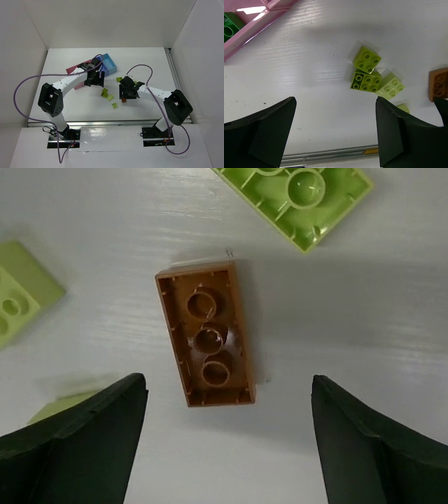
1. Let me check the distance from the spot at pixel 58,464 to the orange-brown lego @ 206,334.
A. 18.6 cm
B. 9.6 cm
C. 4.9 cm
B.
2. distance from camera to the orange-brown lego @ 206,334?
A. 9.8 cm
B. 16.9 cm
B.
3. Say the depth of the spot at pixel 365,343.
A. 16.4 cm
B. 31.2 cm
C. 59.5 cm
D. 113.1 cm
A.
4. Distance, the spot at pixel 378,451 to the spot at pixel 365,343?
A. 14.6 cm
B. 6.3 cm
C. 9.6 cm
C.
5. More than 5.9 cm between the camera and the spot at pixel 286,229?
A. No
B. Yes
B.
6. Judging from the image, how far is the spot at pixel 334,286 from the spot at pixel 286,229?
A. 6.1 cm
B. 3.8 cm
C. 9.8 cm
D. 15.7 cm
B.
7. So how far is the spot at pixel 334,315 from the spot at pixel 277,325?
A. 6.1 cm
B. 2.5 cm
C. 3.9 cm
B.
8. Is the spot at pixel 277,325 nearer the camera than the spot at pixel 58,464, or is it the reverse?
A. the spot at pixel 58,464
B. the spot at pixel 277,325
A.
